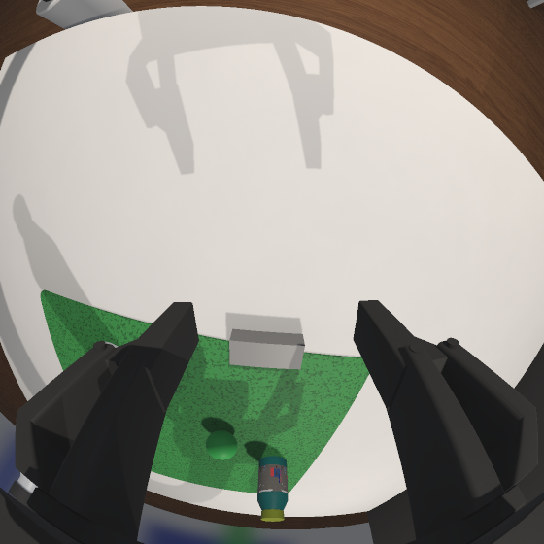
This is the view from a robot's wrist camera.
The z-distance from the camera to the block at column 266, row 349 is 7 inches.
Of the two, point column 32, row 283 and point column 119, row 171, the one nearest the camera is point column 119, row 171.
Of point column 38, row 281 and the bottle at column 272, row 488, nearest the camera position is point column 38, row 281.
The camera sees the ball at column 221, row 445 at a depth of 9 inches.
